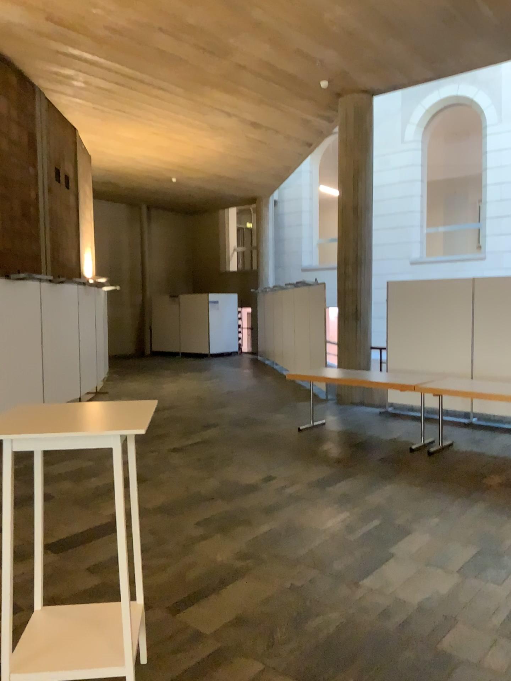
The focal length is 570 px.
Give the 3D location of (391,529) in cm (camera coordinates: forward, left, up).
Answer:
(395, -95, -137)

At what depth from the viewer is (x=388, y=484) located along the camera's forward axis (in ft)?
16.1

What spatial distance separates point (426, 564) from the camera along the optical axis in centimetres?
344

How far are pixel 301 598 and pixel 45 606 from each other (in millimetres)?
1302

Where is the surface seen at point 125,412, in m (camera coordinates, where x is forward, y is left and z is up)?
(2.24, 0.51, -0.31)

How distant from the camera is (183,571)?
3.35 m

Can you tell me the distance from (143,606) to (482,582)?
1.89 m

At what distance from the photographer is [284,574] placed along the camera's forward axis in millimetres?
3320

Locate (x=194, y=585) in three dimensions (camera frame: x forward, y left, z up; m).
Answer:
(3.19, 0.34, -1.42)

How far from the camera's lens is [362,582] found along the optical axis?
127 inches

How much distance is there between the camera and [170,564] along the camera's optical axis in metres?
3.46

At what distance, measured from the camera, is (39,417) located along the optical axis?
7.05 ft

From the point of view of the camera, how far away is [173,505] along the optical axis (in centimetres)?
445

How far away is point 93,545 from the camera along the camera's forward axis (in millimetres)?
3723
